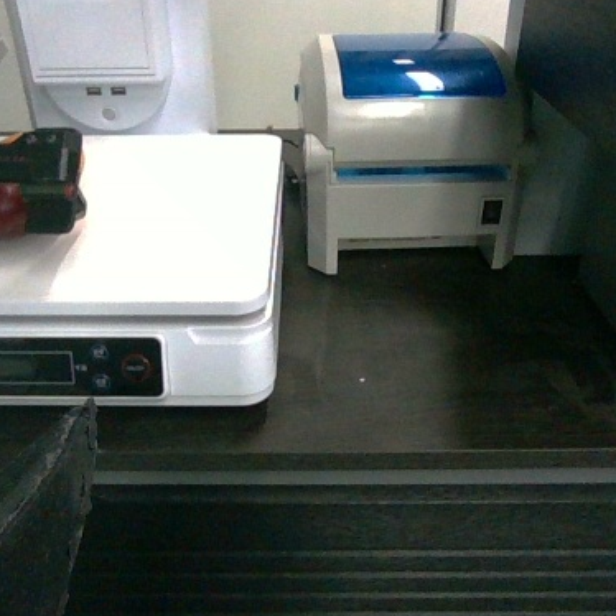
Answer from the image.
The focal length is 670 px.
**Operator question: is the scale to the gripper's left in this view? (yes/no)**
yes

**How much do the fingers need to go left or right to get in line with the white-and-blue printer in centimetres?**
right 7.0

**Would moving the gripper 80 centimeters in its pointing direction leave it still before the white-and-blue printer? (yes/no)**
no

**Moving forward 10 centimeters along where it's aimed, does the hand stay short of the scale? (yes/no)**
yes

